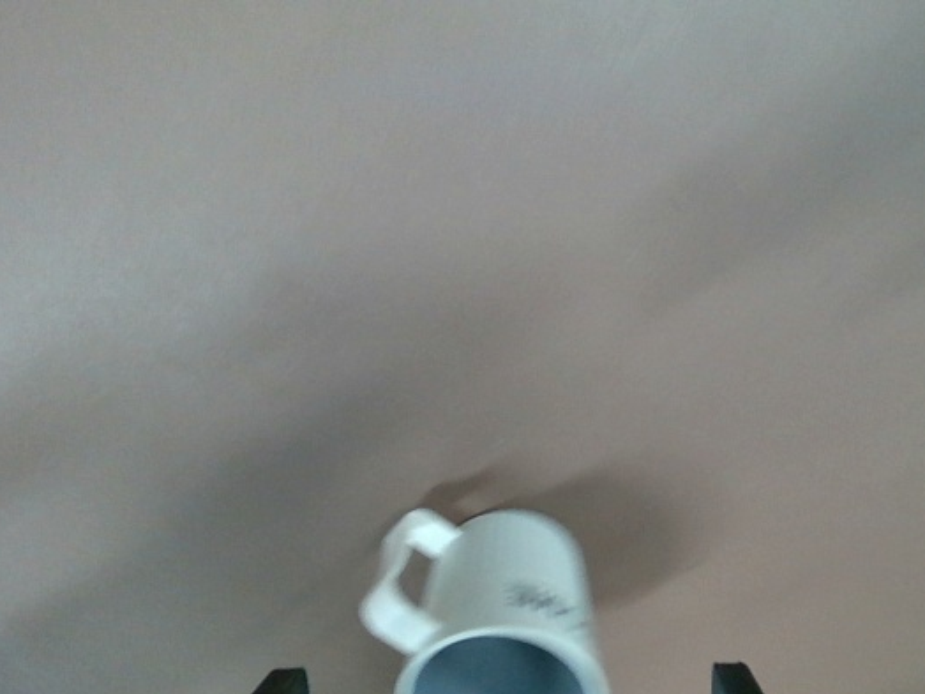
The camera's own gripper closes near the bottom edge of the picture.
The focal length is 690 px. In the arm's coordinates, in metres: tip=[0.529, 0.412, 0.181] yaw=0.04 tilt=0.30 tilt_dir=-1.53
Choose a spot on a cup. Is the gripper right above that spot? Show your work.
Cup: at (503, 657)
Where the gripper would land: (533, 394)
Gap right in the picture ≈ -0.015 m
Gap up in the picture ≈ -0.110 m
Picture right, in the arm's axes = (cos(yaw), sin(yaw)) = (cos(0.04), sin(0.04)) = (0.999, 0.040)
Picture up, in the arm's axes = (-sin(yaw), cos(yaw)) = (-0.040, 0.999)
Move = gap right · picture right + gap up · picture up = -0.015 · (0.999, 0.040) + (-0.110) · (-0.040, 0.999) = (-0.011, -0.110) m
New position = tip + move = (0.529, 0.412) + (-0.011, -0.110) = (0.518, 0.302) m
Distance to move = √((-0.011)² + (-0.110)²) = 0.111 m
Lined up (within 0.02 m)? 0.111 ≥ 0.02, so no
